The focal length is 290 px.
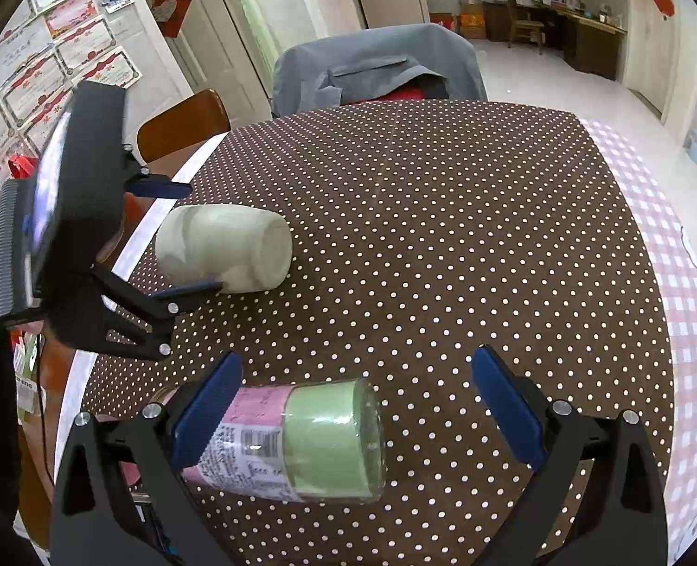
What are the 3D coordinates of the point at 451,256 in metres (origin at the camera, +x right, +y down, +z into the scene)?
(0.078, -0.020, 0.207)

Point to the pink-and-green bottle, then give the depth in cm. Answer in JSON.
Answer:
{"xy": [301, 442], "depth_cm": 10.8}

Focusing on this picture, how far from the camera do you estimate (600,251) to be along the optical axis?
0.166 m

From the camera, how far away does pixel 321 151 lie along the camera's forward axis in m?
0.332

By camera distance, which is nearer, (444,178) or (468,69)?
(444,178)

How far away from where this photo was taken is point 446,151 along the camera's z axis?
27.3cm

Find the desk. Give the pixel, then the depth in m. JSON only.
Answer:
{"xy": [449, 224], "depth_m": 0.222}

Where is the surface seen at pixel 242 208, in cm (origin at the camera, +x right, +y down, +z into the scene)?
(-8.2, -5.7, 20.5)

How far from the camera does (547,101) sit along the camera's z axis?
1.438 meters

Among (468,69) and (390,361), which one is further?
(468,69)

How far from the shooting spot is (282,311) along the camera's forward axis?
0.728 ft

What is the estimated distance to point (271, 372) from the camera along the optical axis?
7.77 inches

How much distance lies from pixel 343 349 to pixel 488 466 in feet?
0.406

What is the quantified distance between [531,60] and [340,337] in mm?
3624

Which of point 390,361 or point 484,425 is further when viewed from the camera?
point 390,361

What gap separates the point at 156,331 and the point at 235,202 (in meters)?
0.223

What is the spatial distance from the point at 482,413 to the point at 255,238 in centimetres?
18.8

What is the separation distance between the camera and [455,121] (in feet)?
0.994

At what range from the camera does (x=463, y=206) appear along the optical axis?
22.8 cm
